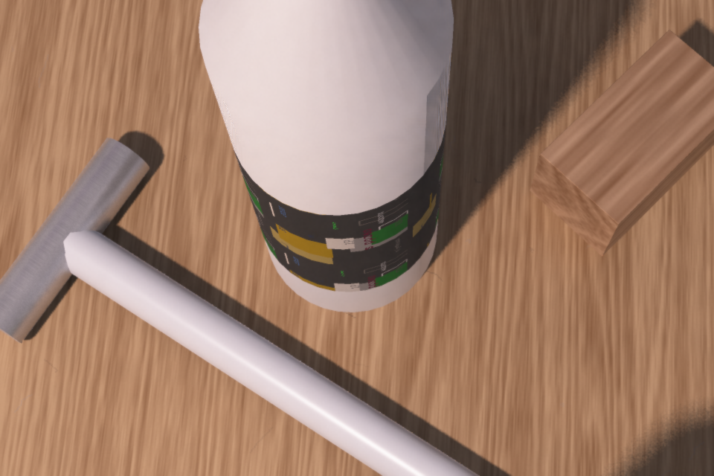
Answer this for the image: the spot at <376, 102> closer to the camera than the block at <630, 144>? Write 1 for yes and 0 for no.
1
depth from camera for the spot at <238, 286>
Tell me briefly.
About 661 millimeters.
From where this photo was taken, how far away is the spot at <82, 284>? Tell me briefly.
Depth: 665 millimeters.
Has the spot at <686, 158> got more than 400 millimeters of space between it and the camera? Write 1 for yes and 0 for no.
1
